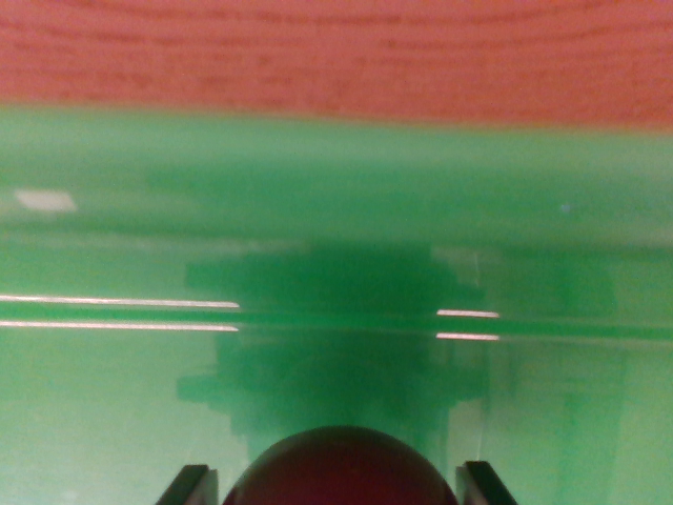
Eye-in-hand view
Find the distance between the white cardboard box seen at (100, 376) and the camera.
I can't see the white cardboard box here.
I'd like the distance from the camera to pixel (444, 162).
The camera is 19.0 cm from pixel (444, 162).
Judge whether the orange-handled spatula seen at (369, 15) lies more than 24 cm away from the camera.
No orange-handled spatula in view, so I can't say.
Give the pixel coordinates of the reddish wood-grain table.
(337, 54)
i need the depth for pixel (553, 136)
About 19.1 cm from the camera.
